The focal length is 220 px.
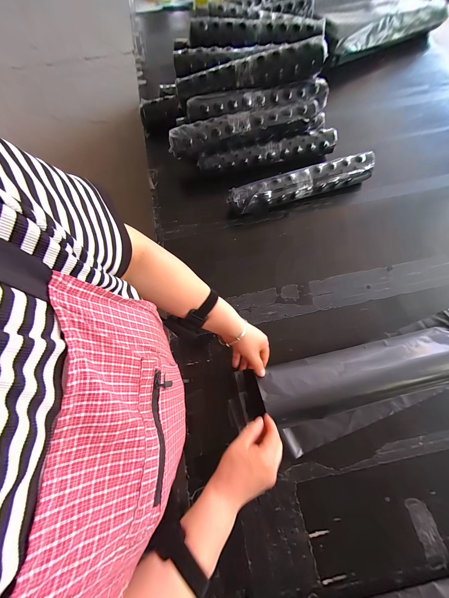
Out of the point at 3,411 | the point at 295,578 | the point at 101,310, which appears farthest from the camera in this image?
the point at 295,578

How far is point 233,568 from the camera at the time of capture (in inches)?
16.22

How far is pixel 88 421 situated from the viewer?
17.7 cm

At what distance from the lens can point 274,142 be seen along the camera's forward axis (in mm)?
622

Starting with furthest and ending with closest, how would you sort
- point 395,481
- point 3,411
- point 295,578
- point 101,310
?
1. point 395,481
2. point 295,578
3. point 101,310
4. point 3,411

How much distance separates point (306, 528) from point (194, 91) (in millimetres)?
1108

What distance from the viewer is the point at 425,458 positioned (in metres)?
0.45

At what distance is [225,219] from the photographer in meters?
0.65

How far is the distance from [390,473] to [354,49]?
121.5cm

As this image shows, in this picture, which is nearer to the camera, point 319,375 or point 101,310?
point 101,310

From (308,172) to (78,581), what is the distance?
0.76m

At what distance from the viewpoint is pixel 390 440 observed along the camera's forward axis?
0.47m

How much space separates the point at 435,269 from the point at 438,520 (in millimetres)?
543

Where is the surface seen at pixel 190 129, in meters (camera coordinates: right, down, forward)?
(-0.096, -0.473, 0.613)

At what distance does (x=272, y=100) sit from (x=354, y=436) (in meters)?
0.86

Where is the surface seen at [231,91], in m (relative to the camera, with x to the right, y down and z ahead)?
(0.021, -0.582, 0.615)

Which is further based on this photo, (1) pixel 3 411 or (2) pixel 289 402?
(2) pixel 289 402

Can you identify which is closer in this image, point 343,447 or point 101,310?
point 101,310

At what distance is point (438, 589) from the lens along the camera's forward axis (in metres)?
0.38

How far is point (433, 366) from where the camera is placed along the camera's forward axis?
0.45 m

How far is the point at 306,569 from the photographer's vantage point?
0.41 metres

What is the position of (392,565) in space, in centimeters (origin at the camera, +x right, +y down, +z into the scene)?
(30.9, 49.1, 40.5)

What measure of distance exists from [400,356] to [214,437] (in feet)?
1.40
